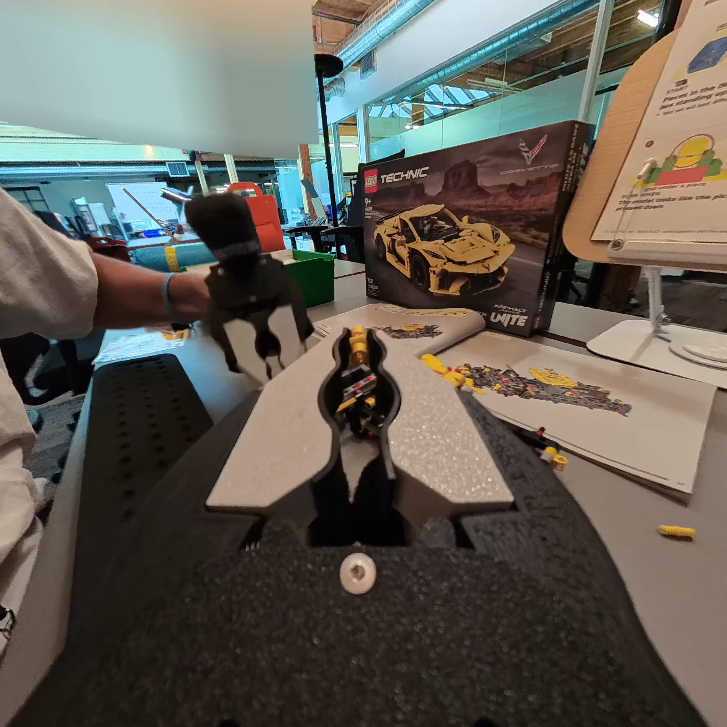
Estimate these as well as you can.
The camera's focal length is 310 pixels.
<question>depth from camera for the sheet stand at (653, 346)
I need it in m. Format: JSON</question>
<answer>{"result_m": 0.40}</answer>
<question>Please determine how far apart the green bin at (312, 275) and the open instruction booklet at (590, 417) are. I need it in m. Format: JSON</question>
<answer>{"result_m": 0.54}</answer>
<question>What's the range from the camera to the green bin at (312, 275)? I need it in m. Format: JSON</question>
<answer>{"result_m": 0.65}</answer>
